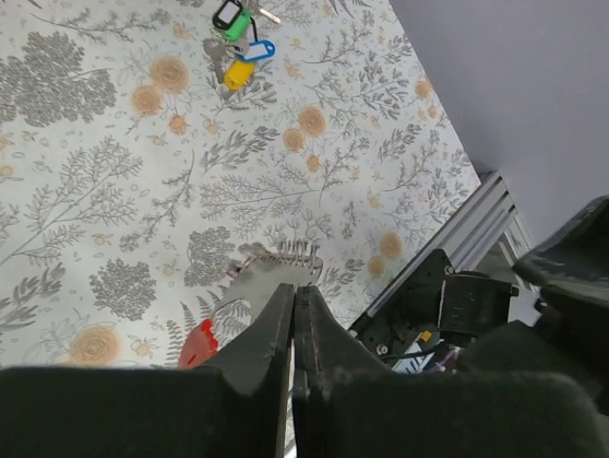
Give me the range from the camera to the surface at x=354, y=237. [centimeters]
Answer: roughly 56.8 cm
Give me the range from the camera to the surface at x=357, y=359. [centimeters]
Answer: roughly 8.1 cm
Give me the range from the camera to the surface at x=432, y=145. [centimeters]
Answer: roughly 66.8 cm
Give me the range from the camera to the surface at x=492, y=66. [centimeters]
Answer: roughly 65.6 cm
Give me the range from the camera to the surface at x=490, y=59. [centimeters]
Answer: roughly 65.2 cm
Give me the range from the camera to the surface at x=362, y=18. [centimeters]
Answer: roughly 61.8 cm
